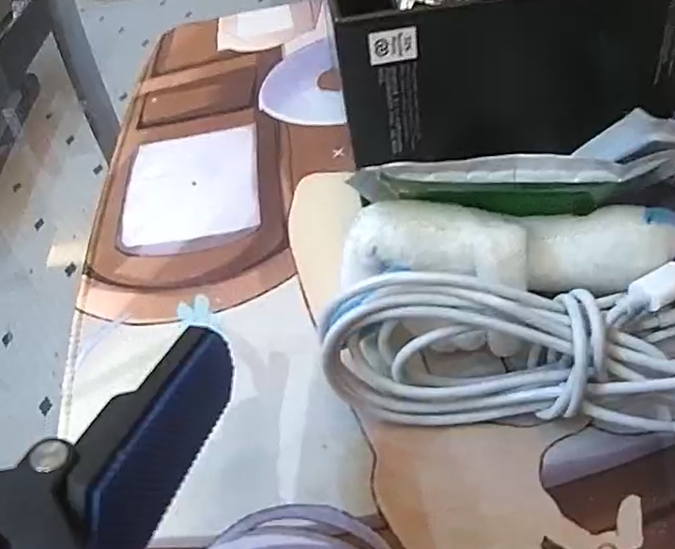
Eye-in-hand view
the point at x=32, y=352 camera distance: 7.2 inches.
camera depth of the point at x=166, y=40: 12.2 inches.
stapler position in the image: No stapler visible.
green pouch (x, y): x=498, y=182
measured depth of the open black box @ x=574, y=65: 6.0 inches.
